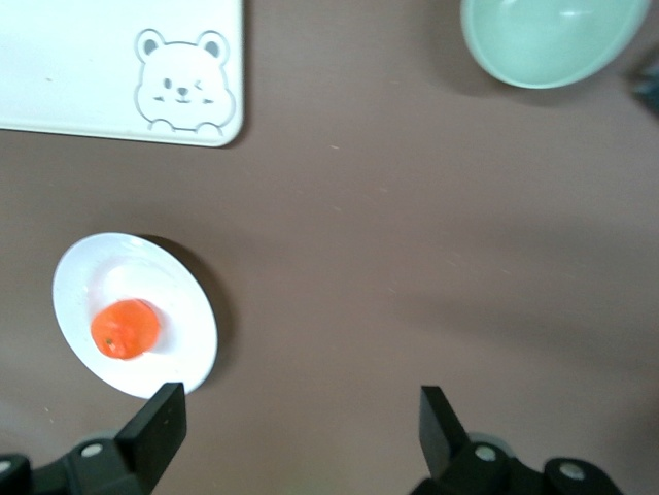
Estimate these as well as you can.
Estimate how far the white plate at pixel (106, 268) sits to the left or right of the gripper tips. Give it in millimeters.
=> 272 mm left
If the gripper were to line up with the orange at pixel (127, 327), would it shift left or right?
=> left
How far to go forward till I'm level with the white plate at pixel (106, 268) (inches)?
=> 13 in
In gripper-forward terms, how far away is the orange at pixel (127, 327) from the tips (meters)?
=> 0.30 m
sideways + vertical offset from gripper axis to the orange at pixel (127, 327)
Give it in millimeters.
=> 228 mm left; 67 mm down
